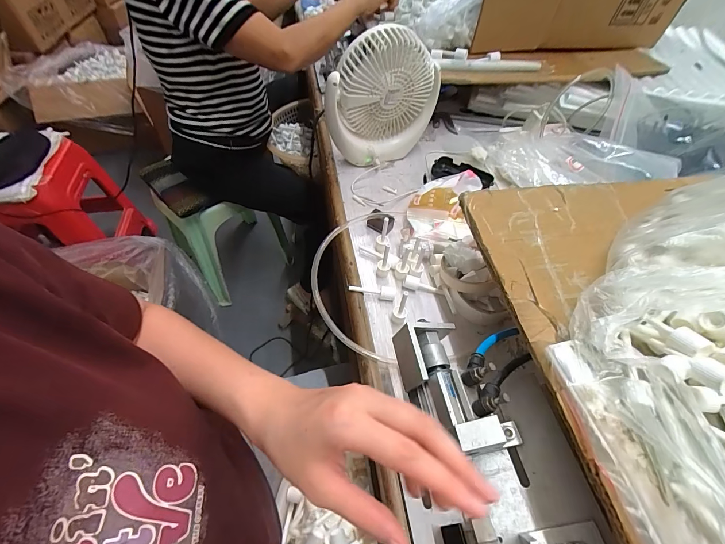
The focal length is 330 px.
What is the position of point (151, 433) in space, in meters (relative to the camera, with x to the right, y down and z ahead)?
(-0.126, 0.096, 0.199)

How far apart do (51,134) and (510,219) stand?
1.36 metres

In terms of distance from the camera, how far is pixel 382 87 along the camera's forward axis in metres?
0.54

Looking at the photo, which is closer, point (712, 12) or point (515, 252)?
point (515, 252)

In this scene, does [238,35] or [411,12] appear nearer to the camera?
[238,35]

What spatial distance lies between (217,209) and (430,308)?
0.76 m

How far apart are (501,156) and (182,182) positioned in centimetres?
83.3

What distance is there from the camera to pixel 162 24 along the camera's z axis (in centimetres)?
63.4

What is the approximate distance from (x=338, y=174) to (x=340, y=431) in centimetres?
51.3

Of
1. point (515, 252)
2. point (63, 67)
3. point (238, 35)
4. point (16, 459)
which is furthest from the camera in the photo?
point (63, 67)

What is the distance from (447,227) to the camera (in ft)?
1.65

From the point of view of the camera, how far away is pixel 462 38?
0.67m

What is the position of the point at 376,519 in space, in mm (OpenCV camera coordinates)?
(8, 137, 185)

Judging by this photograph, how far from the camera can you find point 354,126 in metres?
0.59

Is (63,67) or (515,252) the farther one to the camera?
(63,67)

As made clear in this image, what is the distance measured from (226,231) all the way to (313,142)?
2.280 feet

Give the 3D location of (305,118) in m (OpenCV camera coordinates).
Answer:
(-0.188, -0.510, 1.106)

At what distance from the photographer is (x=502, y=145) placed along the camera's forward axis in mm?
606

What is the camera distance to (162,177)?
947 millimetres

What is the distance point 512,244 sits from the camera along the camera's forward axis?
1.192 feet

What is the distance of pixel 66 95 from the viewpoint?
1.44 m

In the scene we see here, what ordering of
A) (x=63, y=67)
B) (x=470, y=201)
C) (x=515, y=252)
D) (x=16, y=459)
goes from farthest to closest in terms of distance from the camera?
(x=63, y=67)
(x=470, y=201)
(x=515, y=252)
(x=16, y=459)

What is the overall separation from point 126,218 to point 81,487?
140.1 cm
